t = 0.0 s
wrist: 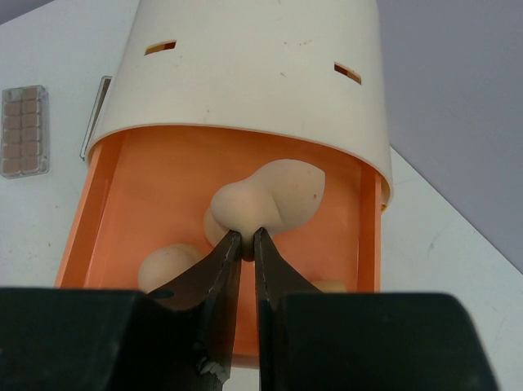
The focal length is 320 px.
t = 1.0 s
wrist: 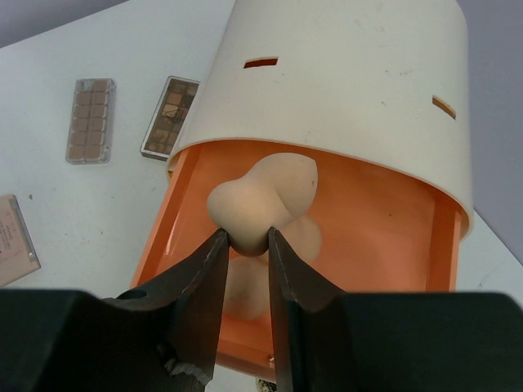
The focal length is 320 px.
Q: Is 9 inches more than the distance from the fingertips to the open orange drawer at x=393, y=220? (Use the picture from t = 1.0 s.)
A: yes
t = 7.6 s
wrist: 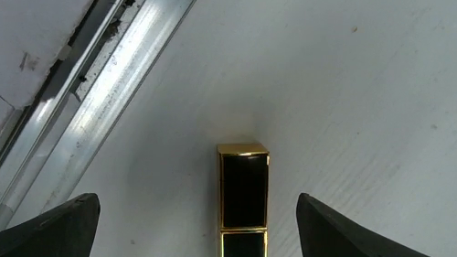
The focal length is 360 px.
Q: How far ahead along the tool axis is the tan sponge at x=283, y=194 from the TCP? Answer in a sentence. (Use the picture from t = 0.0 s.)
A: The approach depth from the fingertips to the tan sponge at x=283, y=194 is about 0.5 inches.
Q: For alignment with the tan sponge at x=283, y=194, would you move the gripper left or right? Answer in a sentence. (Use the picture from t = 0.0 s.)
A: Aligning the TCP with the tan sponge at x=283, y=194 requires a shift to the right.
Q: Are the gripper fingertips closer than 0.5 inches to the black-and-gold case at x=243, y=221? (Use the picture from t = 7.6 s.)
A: no
